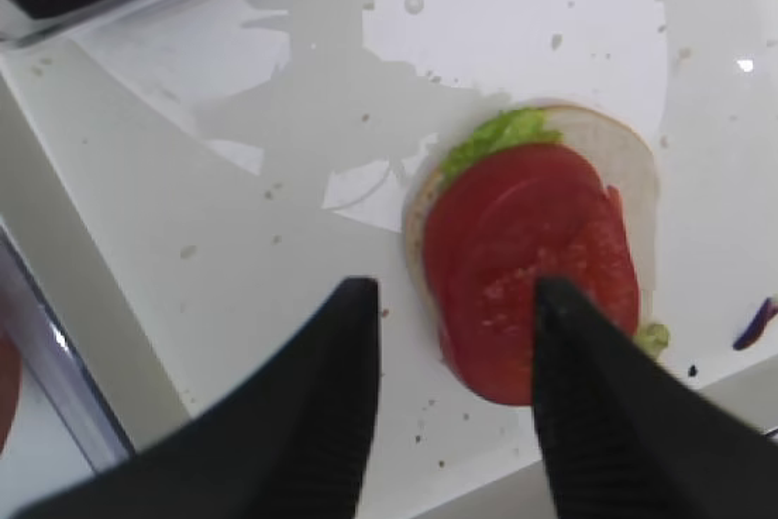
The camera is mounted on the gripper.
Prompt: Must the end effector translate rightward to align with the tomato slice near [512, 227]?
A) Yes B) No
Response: A) Yes

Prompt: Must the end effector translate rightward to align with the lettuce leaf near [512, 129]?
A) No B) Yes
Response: B) Yes

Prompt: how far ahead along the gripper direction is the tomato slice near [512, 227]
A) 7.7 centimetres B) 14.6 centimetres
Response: A) 7.7 centimetres

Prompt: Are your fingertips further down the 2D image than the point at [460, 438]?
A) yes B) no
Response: B) no

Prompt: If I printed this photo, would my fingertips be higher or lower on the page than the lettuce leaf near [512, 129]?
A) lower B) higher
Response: A) lower

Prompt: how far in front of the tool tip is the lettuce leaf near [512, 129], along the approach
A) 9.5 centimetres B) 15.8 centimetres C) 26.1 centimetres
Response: A) 9.5 centimetres

